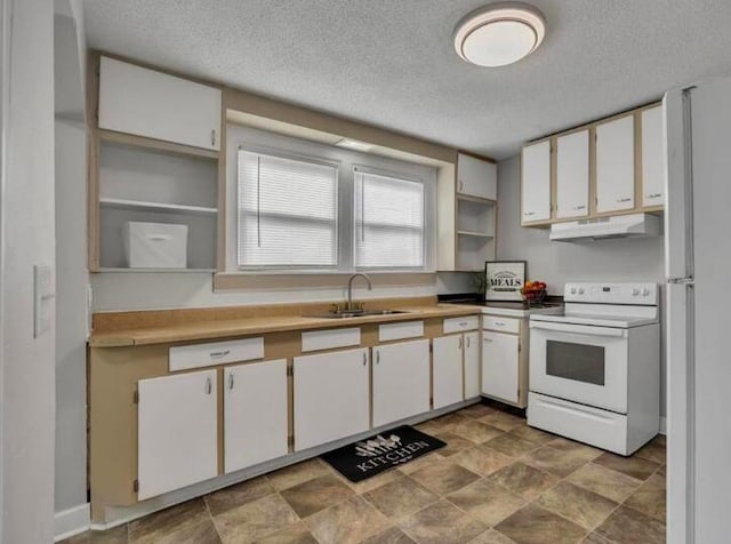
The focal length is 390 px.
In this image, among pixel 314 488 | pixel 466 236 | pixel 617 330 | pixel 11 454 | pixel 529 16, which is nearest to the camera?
pixel 11 454

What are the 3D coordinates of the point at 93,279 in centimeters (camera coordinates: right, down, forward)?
(-158, 4, 226)

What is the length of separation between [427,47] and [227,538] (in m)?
2.69

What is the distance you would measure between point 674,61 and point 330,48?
1989 millimetres

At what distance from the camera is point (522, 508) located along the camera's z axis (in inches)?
81.2

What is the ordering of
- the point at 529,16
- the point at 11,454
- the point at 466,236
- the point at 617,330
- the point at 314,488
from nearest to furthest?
the point at 11,454 → the point at 529,16 → the point at 314,488 → the point at 617,330 → the point at 466,236

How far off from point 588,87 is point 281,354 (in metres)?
2.67

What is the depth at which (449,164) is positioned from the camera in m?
3.82

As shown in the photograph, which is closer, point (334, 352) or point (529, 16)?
point (529, 16)

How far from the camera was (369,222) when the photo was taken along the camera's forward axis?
3594 millimetres

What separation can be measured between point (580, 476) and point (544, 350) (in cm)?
96

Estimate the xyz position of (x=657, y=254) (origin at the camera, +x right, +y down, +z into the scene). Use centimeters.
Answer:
(232, -14, 309)

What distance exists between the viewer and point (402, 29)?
1.98 meters

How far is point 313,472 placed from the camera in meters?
2.43

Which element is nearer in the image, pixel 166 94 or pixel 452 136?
pixel 166 94

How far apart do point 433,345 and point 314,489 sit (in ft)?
4.77

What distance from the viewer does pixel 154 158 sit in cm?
250

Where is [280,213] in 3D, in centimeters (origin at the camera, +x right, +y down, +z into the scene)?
(-67, -46, 306)

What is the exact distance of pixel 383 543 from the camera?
1.80 metres

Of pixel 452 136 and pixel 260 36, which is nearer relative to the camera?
pixel 260 36

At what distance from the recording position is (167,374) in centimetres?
203

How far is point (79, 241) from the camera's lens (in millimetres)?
1935

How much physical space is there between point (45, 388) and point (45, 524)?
0.86 ft
